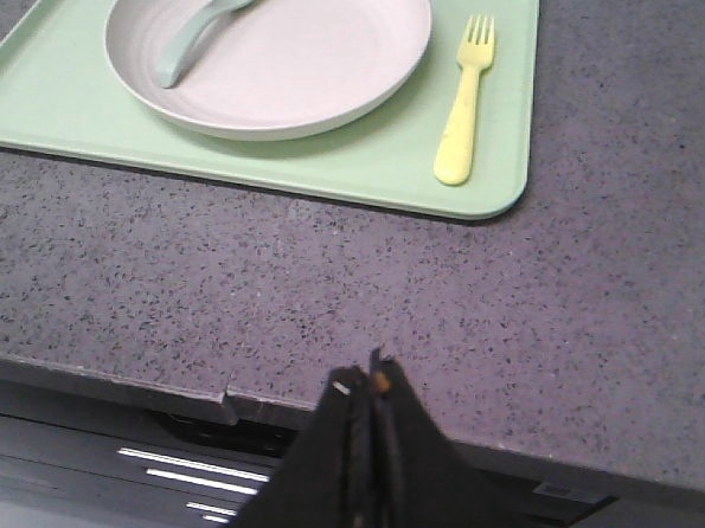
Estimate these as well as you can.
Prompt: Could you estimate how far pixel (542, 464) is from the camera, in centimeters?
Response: 27.5 cm

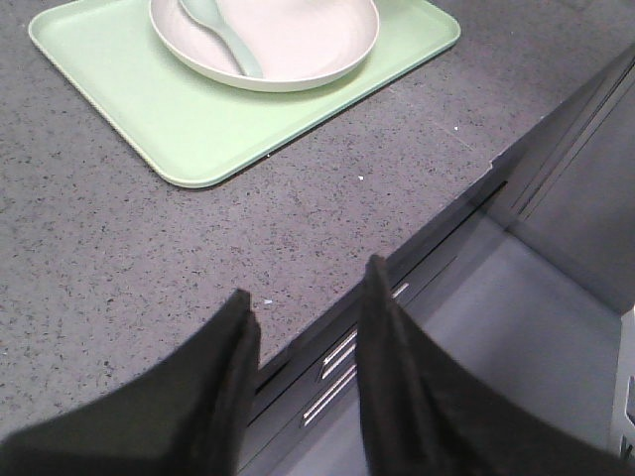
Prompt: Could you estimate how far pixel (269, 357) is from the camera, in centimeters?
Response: 31.0 cm

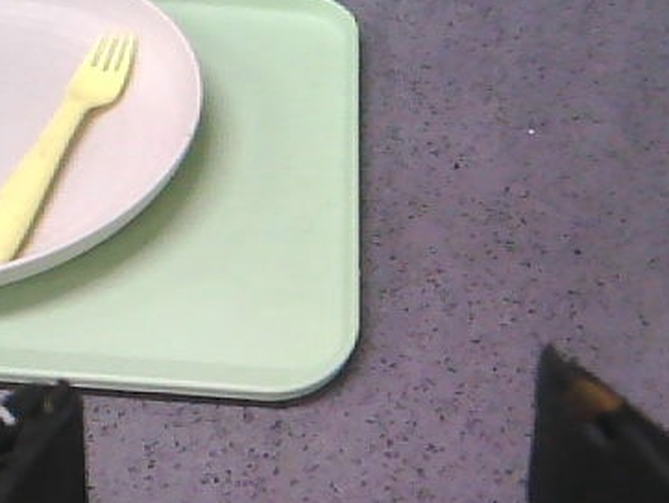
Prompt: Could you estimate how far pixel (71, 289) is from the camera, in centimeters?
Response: 36.5 cm

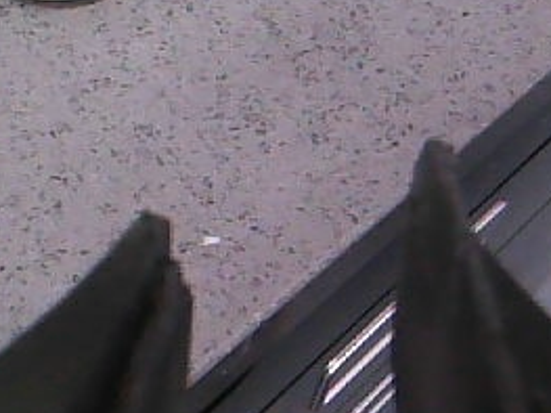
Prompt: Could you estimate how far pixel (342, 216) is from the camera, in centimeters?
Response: 34.7 cm

